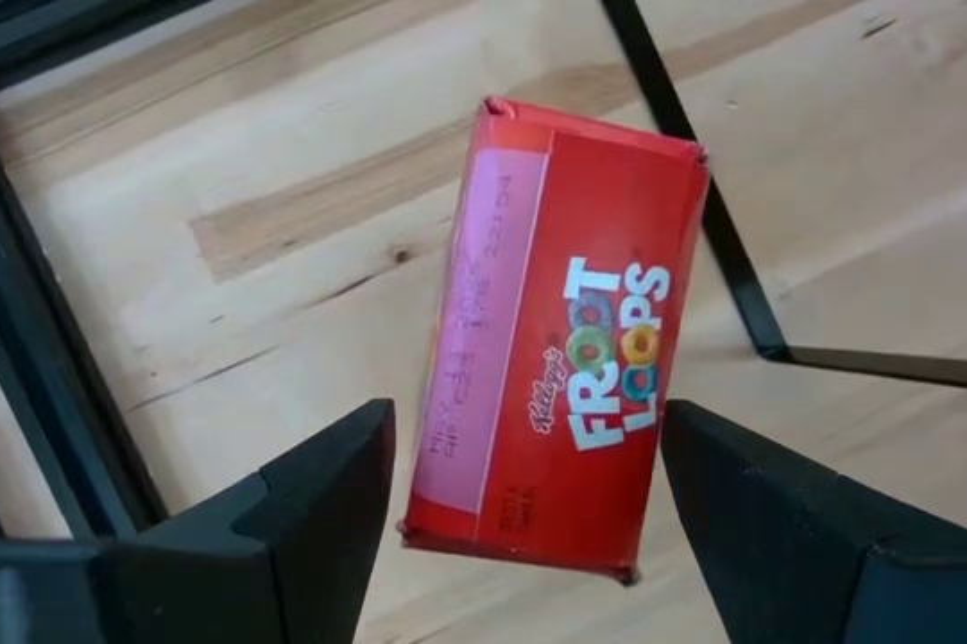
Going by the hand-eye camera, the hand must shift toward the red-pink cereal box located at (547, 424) up.
